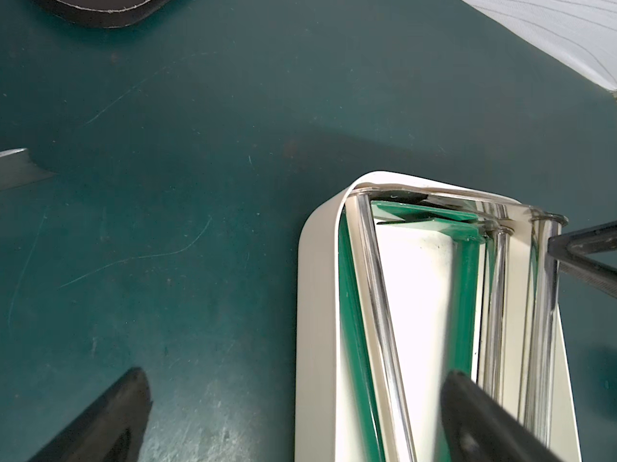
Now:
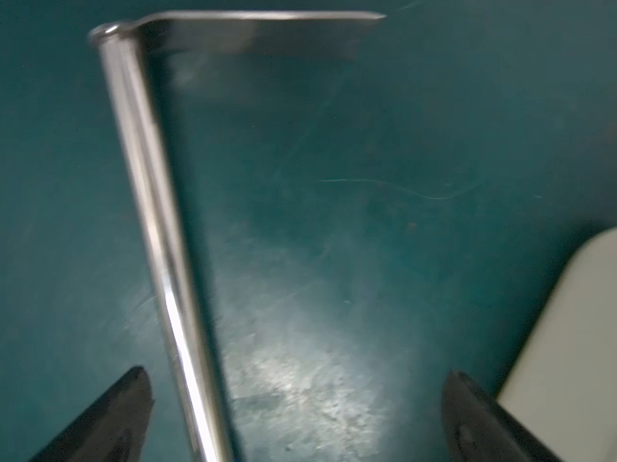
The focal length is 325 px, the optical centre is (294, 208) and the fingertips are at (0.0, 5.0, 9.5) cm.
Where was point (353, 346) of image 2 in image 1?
[159, 412]
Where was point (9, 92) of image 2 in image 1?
out of view
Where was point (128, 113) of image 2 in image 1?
out of view
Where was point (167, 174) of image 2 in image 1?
out of view
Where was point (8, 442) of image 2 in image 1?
out of view
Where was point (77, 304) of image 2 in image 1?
out of view
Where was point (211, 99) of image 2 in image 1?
out of view
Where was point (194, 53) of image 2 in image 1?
out of view
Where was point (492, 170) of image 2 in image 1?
[216, 210]
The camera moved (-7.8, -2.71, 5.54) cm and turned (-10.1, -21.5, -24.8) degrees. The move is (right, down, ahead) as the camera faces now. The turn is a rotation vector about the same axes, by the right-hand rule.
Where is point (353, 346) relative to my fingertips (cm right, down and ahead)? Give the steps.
In image 1: (159, 412)
Lens distortion: small
Corrected for the turn = (159, 412) rotated by (10.1, 21.5, 24.8) degrees = (241, 287)
Disparity in x = 241 - 353 = -112 px
Pixels from centre = 241 - 294 = -53 px
Depth = (focal length × move right - pixels from centre × move ahead) / disparity = (325 × (-7.8) - (-53) × 5.54) / (-112) = (-2535 - (-293.62)) / (-112) = -2241.38 / (-112) = 20.0 cm
Right of the camera ≈ 3.6 cm
Down from the camera ≈ 8.0 cm
From the fingertips = (right, down, depth) - fingertips = (3.6, 8.0, 20.0) - (0.0, 5.0, 9.5) = (3.6, 3.0, 10.5) cm
Would closing now pinch that exact spot? no
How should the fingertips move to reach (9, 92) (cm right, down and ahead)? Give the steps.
In image 1: out of view, so can't triangulate
Depth ≈ 18.1 cm
Right of the camera ≈ -16.0 cm
Down from the camera ≈ -6.1 cm
From the fingertips = (right, down, depth) - fingertips = (-16.0, -6.1, 18.1) - (0.0, 5.0, 9.5) = (-16.0, -11.1, 8.6) cm
Would closing now pinch that exact spot? no
